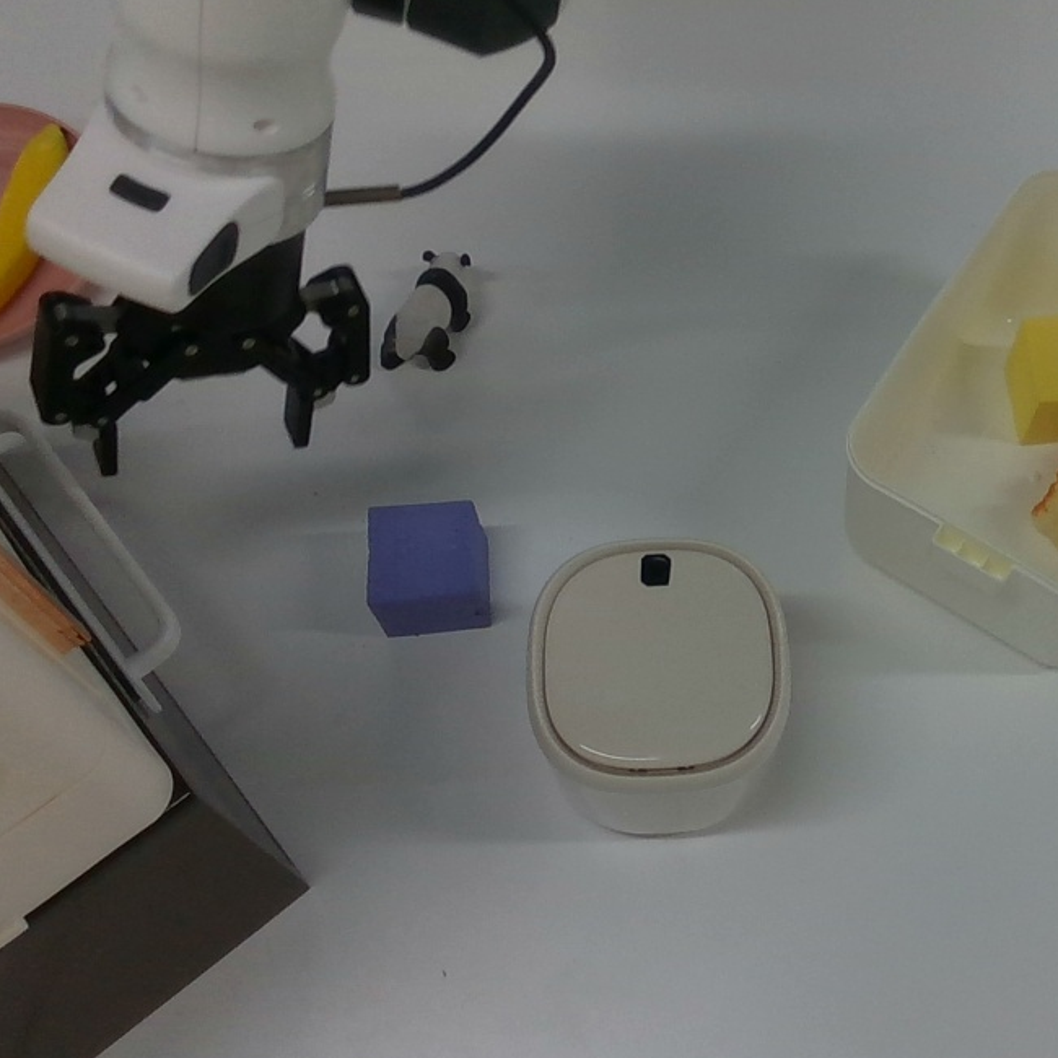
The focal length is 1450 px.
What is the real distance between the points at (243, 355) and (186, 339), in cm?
2.7
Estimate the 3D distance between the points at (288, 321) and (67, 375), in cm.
9.8
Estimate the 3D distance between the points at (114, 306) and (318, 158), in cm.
13.3
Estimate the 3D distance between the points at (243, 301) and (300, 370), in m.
0.081
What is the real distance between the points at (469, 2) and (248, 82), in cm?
10.5
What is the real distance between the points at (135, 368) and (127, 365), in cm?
0.6
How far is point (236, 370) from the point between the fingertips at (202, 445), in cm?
6.6
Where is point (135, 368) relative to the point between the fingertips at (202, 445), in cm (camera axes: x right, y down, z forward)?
-0.9, -3.4, -5.9
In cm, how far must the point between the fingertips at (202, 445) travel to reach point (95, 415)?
7.1
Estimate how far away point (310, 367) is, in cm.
71.4
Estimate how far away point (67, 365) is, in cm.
63.9
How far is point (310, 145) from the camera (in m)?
0.575
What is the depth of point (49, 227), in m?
0.539
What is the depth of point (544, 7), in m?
0.609
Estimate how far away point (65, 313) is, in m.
0.631
